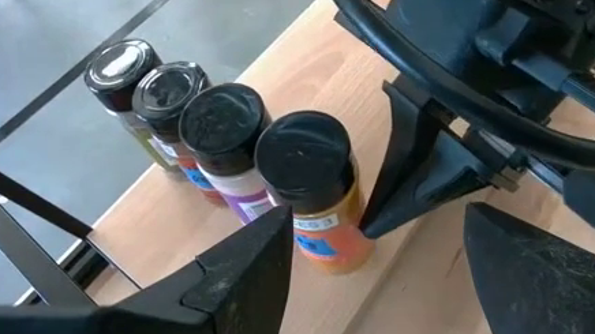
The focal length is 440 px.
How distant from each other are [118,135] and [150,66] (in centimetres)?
142.9

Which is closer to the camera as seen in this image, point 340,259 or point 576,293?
point 576,293

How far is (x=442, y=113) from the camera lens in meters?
0.209

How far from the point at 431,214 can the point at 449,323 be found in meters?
0.080

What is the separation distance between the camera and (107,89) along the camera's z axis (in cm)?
26.0

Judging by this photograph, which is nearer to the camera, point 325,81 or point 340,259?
point 340,259

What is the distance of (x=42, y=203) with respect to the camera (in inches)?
11.84

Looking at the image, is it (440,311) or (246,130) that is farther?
(440,311)

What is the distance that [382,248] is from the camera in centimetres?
28.1

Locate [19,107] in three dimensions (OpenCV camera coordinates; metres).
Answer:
(-1.077, -0.236, 1.795)

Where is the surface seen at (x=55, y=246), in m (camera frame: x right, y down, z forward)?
(-0.723, 0.236, 1.393)

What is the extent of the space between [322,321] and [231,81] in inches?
56.08

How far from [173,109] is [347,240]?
0.115 meters

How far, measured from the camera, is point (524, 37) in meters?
0.132

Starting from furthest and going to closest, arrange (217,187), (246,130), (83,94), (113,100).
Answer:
1. (83,94)
2. (113,100)
3. (217,187)
4. (246,130)

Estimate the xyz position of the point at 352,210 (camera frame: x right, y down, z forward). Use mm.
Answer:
(28, 22, 221)

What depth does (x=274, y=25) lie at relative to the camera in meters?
1.730

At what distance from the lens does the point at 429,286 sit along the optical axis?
0.305 m

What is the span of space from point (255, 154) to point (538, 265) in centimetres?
14.6

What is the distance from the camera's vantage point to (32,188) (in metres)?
1.544

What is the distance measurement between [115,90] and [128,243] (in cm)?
12.0

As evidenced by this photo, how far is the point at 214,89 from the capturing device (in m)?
0.230

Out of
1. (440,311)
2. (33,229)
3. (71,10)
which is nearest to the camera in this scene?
(440,311)
